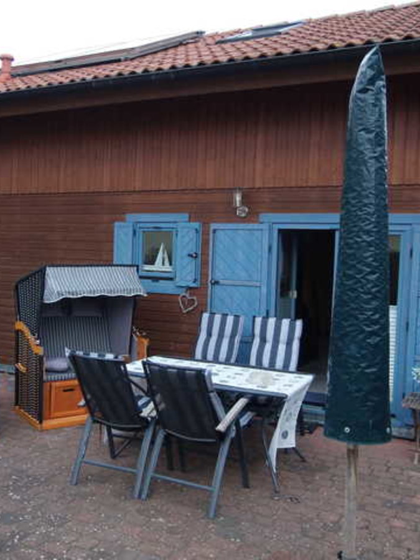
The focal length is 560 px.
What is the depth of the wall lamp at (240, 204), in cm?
614.6
